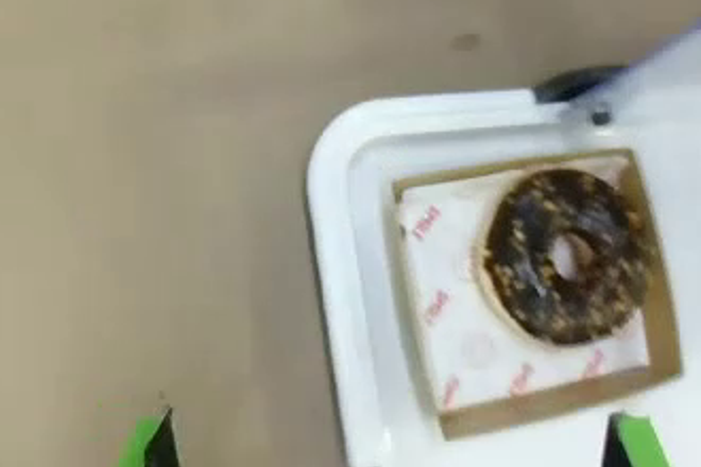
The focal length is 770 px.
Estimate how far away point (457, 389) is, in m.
0.389
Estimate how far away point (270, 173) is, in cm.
39.4
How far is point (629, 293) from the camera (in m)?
0.388
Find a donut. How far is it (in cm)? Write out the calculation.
Pixel: (555, 209)
Edges: (504, 194), (627, 317)
Span in the image = √((627 - 504)² + (317 - 194)²) = 174 px
Actual span ≈ 9.2 cm
Distance = focal length · actual span / span in the image = 770 · 9.2 / 174 = 40.7 cm
